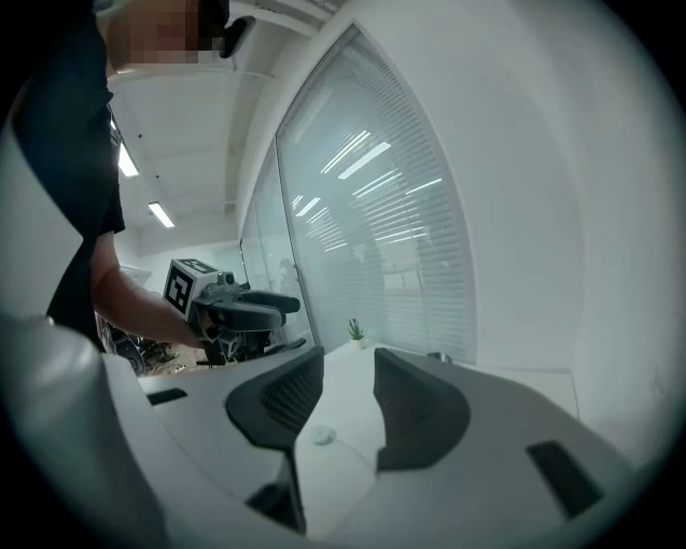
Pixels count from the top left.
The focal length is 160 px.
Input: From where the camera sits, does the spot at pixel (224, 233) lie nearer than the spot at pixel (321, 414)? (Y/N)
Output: N
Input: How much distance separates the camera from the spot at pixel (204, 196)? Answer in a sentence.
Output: The spot at pixel (204, 196) is at a depth of 2.72 metres.
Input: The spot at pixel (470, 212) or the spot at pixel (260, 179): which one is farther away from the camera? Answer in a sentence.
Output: Looking at the spot at pixel (470, 212) and the spot at pixel (260, 179), the one further back is the spot at pixel (260, 179).
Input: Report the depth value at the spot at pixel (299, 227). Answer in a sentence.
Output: The estimated depth of the spot at pixel (299, 227) from the camera is 1.04 metres.
